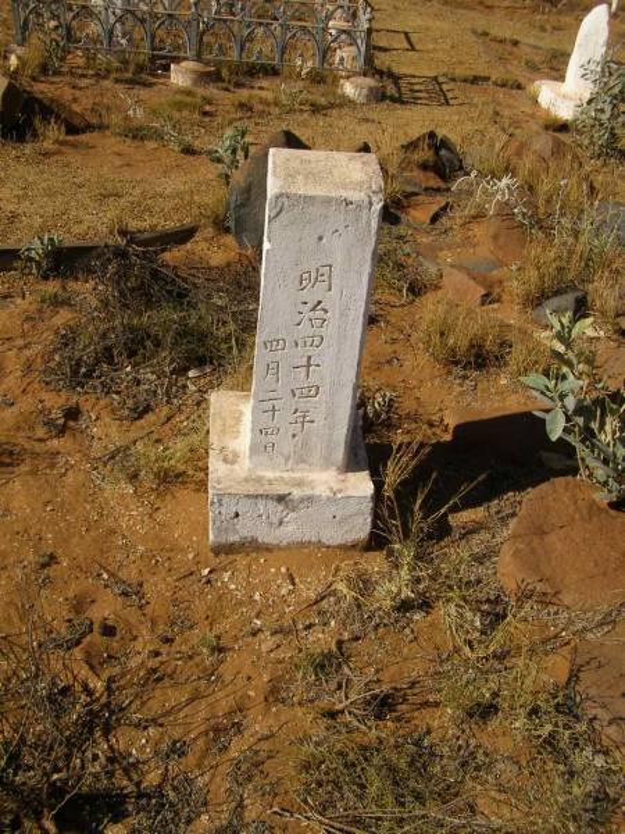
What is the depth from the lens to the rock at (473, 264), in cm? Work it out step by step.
Opposite edges: (450, 265), (501, 265)
Physical size parallel to the image plane ≈ 37.2 cm
Size in pixels = 501 - 450 = 51 px
Focal length ≈ 840 px
Depth = focal length * physical size / size in pixels = 840 * 37.2 / 51 = 612.7 cm
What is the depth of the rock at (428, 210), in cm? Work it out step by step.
Opposite edges: (402, 208), (446, 210)
Physical size parallel to the image plane ≈ 36.0 cm
Size in pixels = sqrt((446 - 402)^2 + (210 - 208)^2) = 44 px
Depth = focal length * physical size / size in pixels = 840 * 36.0 / 44 = 687.3 cm
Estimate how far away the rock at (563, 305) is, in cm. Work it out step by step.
Opposite edges: (532, 314), (586, 301)
Physical size parallel to the image plane ≈ 35.8 cm
Size in pixels = sqrt((586 - 532)^2 + (314 - 301)^2) = 56 px
Depth = focal length * physical size / size in pixels = 840 * 35.8 / 56 = 537.0 cm
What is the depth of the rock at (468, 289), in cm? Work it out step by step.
Opposite edges: (444, 268), (485, 304)
Physical size parallel to the image plane ≈ 37.1 cm
Size in pixels = sqrt((485 - 444)^2 + (304 - 268)^2) = 55 px
Depth = focal length * physical size / size in pixels = 840 * 37.1 / 55 = 566.6 cm
